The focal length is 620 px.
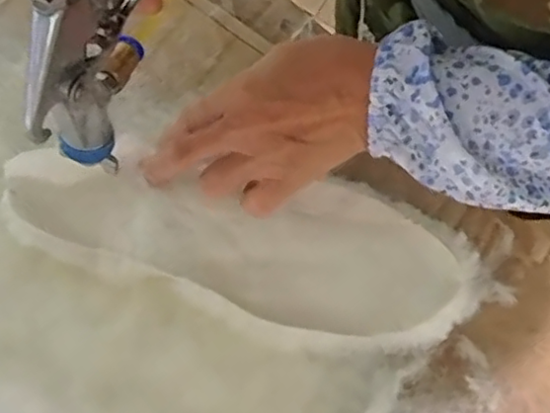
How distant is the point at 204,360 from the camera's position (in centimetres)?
37.6

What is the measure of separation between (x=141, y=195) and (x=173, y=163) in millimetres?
49

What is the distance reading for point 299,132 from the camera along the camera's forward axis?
1.087 ft

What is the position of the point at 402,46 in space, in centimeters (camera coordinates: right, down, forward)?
(6.4, -8.0, 31.2)

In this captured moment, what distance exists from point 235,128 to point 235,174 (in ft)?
0.086

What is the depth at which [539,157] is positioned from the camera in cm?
29.7

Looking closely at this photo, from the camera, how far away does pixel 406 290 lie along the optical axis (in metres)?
0.371

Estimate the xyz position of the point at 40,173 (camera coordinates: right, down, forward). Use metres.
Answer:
(-0.142, -0.020, 0.377)

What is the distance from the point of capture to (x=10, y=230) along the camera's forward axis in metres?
0.380

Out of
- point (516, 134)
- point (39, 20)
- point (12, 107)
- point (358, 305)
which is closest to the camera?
point (39, 20)

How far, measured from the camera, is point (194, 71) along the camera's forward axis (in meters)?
0.419

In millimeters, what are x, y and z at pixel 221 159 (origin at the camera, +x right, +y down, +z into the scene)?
(-30, -26, 350)

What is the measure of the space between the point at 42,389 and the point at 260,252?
0.516 feet

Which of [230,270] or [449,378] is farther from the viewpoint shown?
[449,378]

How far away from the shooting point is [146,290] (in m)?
0.380

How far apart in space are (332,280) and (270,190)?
0.071 meters

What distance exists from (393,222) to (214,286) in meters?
0.116

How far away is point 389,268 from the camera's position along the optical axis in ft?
1.236

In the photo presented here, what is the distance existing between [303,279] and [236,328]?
0.050 m

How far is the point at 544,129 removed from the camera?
0.955ft

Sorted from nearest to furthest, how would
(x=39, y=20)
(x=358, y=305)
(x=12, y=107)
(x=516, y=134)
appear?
(x=39, y=20), (x=516, y=134), (x=358, y=305), (x=12, y=107)

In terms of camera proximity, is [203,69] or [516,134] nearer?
[516,134]

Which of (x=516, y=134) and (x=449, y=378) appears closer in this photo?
(x=516, y=134)
